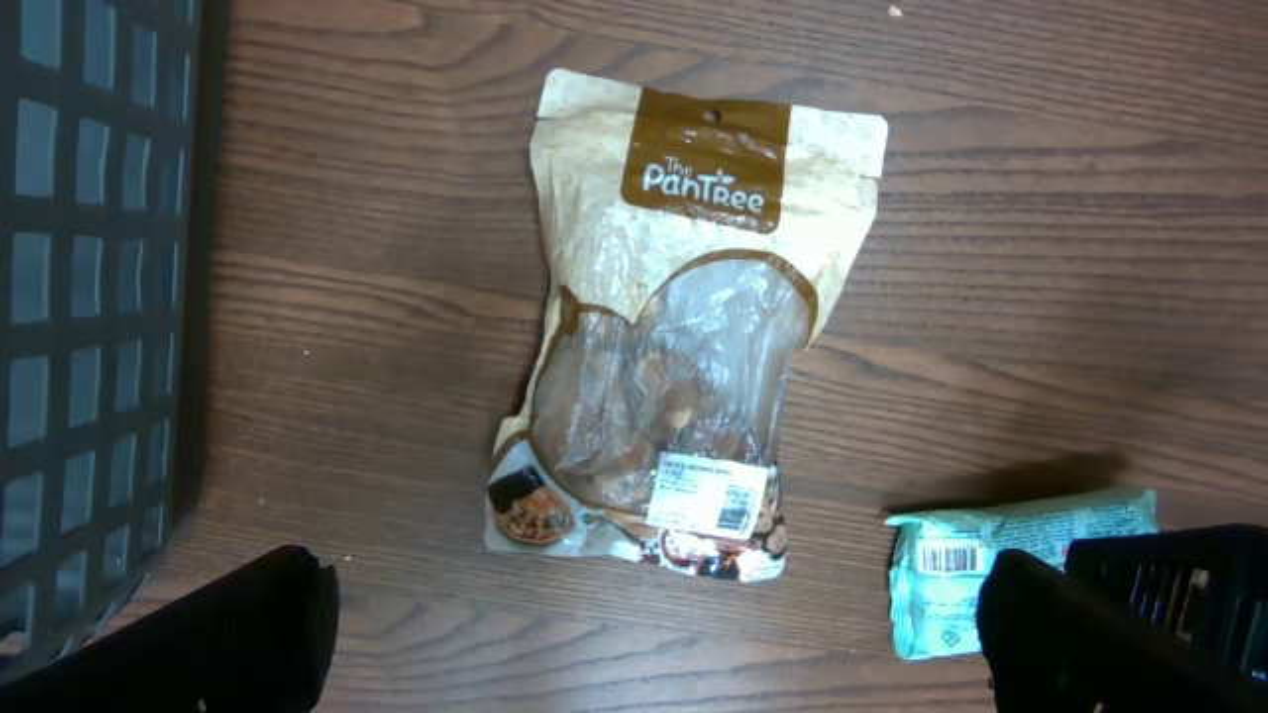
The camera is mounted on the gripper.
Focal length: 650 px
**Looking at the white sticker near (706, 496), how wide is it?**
1.9 inches

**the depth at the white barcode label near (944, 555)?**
12.1 inches

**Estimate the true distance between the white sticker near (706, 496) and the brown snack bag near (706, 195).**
5.2 inches

